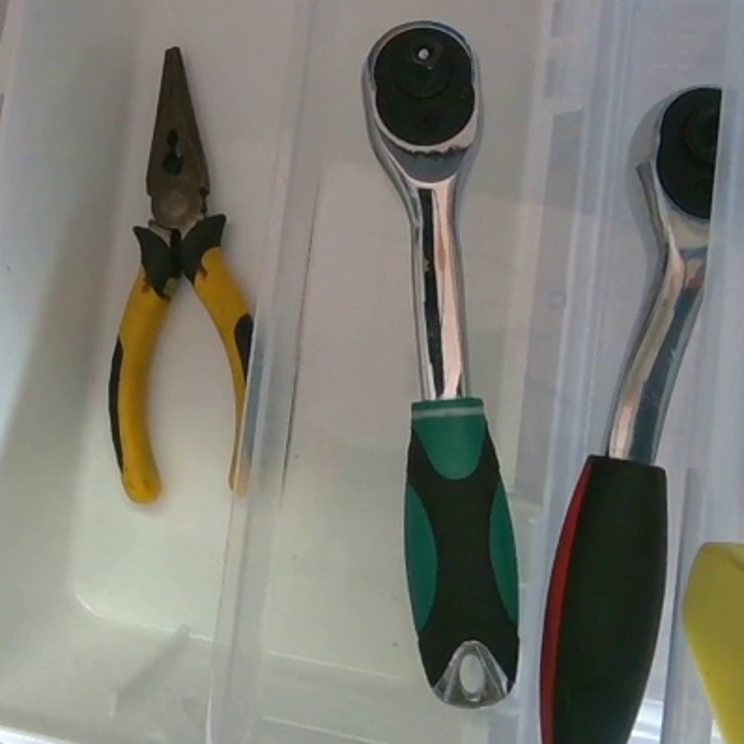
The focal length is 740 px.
Sweeping the gripper from the image's left edge toward its right edge, which object does it meet first, the green ratchet seen at (x=443, y=432) or the red ratchet seen at (x=632, y=486)?
(A) the green ratchet
(B) the red ratchet
(A)

If the image were flipped left-to-right, on which side of the green ratchet seen at (x=443, y=432) would the red ratchet seen at (x=632, y=486) be, right or left?
(A) right
(B) left
(B)

Which half of the frame is the better place to drop a tool that must not touch the part of the case seen at (x=70, y=615), right or left?
(A) right
(B) left
(A)

